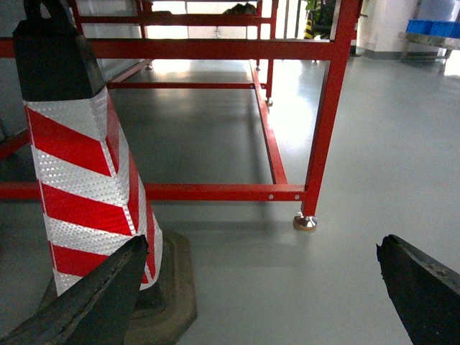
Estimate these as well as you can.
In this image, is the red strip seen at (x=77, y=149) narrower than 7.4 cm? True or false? true
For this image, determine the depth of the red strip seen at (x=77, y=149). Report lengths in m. 0.475
